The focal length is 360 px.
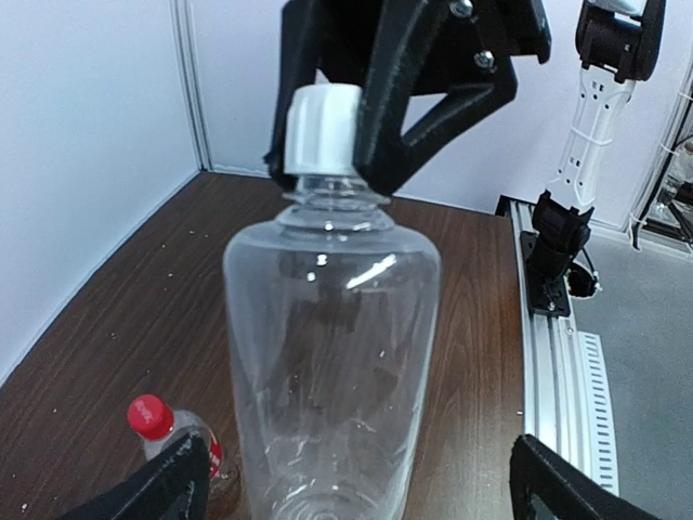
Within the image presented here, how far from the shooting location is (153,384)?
0.39 m

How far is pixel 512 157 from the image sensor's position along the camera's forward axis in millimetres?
653

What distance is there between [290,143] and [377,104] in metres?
0.03

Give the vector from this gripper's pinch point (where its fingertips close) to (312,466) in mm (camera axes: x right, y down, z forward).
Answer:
(-14, 4, 2)

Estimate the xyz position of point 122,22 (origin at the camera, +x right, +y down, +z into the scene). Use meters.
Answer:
(-0.429, -0.457, 0.469)

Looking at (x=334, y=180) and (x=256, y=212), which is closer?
(x=334, y=180)

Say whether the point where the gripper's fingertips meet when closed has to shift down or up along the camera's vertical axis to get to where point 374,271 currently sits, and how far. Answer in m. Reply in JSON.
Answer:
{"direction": "up", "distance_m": 0.053}

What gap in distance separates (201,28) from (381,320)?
2.701 ft

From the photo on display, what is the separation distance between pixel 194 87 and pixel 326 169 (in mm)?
812

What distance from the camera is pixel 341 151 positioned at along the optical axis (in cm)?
8.9

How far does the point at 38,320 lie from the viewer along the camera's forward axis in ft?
1.44

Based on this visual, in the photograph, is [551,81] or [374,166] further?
[551,81]

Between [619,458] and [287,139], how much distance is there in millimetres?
479

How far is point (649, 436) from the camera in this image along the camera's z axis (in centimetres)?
33.1

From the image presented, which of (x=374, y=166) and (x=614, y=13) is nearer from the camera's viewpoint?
(x=374, y=166)

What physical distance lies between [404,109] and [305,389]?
7.6 cm

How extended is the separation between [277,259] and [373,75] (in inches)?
2.08

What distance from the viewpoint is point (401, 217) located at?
0.66 meters

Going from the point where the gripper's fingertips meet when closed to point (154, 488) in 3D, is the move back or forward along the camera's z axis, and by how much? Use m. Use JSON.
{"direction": "back", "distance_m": 0.033}

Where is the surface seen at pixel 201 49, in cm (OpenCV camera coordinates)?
(-33.7, -48.5, 65.0)

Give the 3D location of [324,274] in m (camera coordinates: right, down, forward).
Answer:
(-0.007, 0.001, 0.084)

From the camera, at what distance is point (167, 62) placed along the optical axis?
618 mm

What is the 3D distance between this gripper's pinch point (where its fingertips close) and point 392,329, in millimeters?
39

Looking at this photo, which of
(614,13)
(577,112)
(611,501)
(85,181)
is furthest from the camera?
(85,181)

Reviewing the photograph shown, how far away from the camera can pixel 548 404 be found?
38.3 centimetres

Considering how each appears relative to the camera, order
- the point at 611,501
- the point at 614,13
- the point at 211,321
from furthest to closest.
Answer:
1. the point at 211,321
2. the point at 614,13
3. the point at 611,501

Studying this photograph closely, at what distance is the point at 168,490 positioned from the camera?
6.3 centimetres
